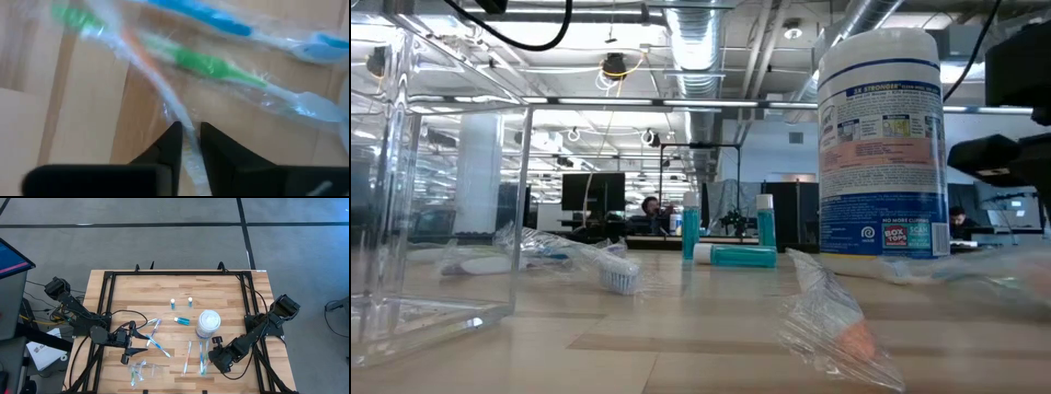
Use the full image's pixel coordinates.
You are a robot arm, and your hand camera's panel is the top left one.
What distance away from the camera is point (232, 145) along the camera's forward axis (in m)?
0.073

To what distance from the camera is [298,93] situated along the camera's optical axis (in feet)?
0.371

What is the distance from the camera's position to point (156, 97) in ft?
0.366

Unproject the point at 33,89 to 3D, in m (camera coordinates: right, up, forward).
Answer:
(-0.087, 0.006, 0.108)

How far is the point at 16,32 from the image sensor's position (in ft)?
0.350

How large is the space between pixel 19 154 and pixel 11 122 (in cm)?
2.0

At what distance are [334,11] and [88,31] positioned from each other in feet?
0.524

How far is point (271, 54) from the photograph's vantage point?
0.113m

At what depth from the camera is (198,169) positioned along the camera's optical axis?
11.3 cm

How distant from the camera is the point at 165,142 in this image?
0.075 m

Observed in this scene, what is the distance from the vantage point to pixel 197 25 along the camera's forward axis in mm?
111

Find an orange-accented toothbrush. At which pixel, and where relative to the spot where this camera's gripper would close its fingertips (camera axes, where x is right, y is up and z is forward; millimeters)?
(145, 60), offset (-29, 43, 1)

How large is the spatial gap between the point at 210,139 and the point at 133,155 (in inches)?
2.14

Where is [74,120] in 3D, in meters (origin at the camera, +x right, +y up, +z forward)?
(-0.062, -0.014, 0.109)

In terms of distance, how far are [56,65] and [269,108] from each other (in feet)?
0.447
